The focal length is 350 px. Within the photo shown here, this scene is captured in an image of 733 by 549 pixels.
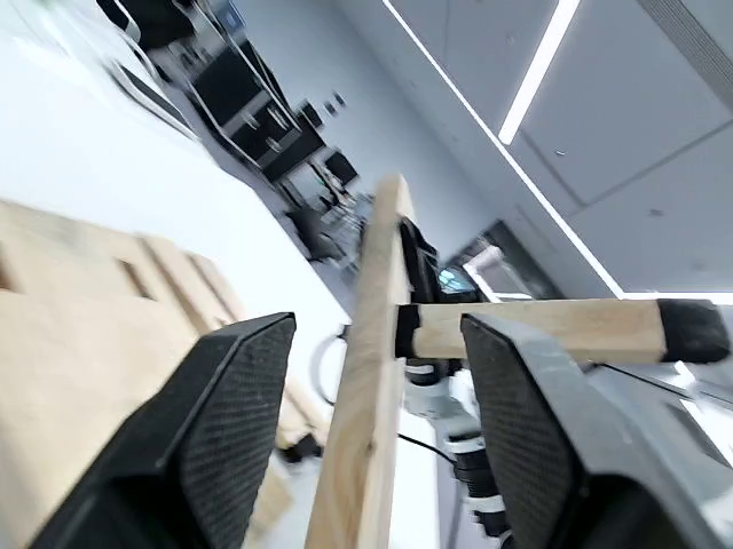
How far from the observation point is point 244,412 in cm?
7.1

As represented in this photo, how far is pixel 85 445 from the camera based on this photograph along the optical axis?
0.513ft

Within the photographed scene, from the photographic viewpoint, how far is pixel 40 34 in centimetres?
42.6

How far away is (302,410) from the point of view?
0.368m

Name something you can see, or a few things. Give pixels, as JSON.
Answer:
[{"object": "short crossbar", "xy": [607, 329]}]

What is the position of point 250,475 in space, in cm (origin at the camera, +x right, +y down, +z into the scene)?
(-2.6, 3.8, 7.4)

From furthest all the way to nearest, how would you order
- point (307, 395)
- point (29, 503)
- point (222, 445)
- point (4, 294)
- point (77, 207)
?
1. point (307, 395)
2. point (77, 207)
3. point (4, 294)
4. point (29, 503)
5. point (222, 445)

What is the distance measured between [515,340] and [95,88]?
649 mm

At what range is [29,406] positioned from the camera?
0.482ft

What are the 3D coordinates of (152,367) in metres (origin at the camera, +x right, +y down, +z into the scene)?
(-0.137, 0.043, 0.215)

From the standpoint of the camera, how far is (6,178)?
0.791 feet

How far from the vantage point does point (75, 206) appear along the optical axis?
286 millimetres

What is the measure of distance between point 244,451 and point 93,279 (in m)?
0.217

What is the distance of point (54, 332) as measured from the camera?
177mm

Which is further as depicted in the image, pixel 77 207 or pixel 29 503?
pixel 77 207

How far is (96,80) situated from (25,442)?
1.879ft

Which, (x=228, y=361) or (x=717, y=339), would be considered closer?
(x=228, y=361)

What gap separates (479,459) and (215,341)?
0.350 meters
